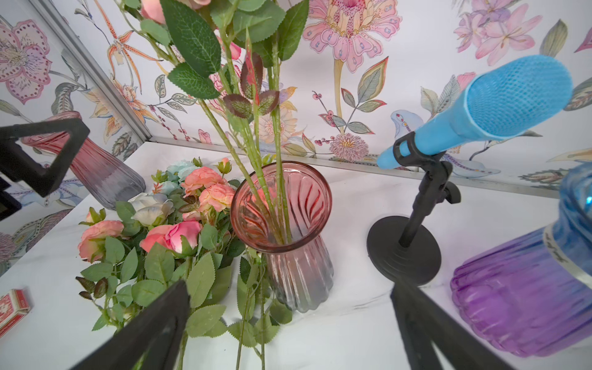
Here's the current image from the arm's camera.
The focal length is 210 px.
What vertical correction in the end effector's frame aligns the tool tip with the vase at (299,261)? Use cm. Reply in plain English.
Go 8.8 cm down.

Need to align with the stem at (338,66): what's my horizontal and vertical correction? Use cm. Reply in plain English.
Jog 8.6 cm right and 8.9 cm up.

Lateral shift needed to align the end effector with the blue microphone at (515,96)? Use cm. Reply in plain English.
Just about 14.2 cm right.

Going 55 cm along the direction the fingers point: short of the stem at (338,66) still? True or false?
False

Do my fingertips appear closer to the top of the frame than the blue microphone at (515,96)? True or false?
False.

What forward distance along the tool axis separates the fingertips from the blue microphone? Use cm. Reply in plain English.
7.7 cm or so.

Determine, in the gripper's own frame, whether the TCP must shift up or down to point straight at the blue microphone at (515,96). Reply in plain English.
Go up.

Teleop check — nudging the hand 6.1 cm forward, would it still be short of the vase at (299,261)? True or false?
True

